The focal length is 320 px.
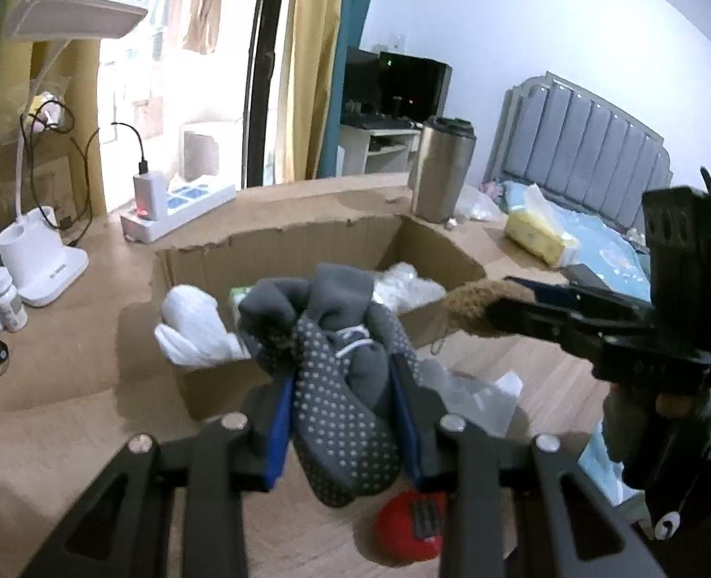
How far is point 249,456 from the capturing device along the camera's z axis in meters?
0.069

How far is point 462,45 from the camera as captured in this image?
157.0 cm

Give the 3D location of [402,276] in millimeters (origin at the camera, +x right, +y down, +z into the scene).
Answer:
(43, -12, 291)

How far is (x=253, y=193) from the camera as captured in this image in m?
0.503

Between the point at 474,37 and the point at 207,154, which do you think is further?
the point at 207,154

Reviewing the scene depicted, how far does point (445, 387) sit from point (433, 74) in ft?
6.231

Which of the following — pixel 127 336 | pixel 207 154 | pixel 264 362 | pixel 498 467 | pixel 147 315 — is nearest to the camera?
pixel 498 467

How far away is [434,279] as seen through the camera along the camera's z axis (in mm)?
327

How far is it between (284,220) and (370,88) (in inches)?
62.24

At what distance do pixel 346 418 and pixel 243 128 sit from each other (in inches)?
53.72

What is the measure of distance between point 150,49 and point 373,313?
1611 mm

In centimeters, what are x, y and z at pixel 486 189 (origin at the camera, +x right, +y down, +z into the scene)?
(83.8, -62.2, 183.5)

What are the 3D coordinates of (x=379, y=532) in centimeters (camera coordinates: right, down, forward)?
(1.5, 13.3, 13.7)

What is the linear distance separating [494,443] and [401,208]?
494mm

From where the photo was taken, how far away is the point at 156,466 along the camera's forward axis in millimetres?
57

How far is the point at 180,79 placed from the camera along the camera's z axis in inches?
50.99

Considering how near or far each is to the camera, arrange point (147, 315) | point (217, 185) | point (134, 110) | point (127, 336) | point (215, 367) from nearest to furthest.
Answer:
1. point (215, 367)
2. point (127, 336)
3. point (147, 315)
4. point (217, 185)
5. point (134, 110)

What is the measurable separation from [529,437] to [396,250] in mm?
240

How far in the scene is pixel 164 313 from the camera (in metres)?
0.169

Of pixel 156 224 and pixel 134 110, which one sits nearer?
pixel 156 224

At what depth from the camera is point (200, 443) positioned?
0.215ft

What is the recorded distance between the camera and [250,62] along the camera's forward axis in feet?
3.191

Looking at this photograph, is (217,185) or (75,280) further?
(217,185)
